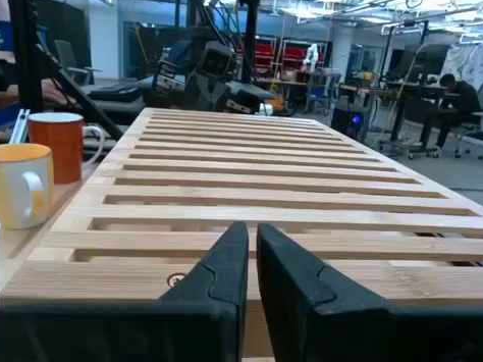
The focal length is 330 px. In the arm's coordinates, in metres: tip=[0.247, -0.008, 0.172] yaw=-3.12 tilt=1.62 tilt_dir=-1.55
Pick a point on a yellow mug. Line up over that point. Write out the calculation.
Yellow mug: at (14, 164)
Where the gripper would land: below the image
Error right in the image ≈ -0.268 m
Error up in the image ≈ 0.303 m
Image right, in the arm's axes = (cos(yaw), sin(yaw)) = (cos(-3.12), sin(-3.12)) = (-1.000, -0.022)
Image up, in the arm's axes = (-sin(yaw), cos(yaw)) = (0.022, -1.000)
Move = error right × image right + error up × image up = -0.268 × (-1.000, -0.022) + 0.303 × (0.022, -1.000) = (0.275, -0.297) m
Goal = tip + move = (0.247, -0.008) + (0.275, -0.297) = (0.522, -0.305) m
Length of the move = √(0.275² + (-0.297)²) = 0.405 m
Lined up already (within 0.02 m)? 0.405 ≥ 0.02, so no
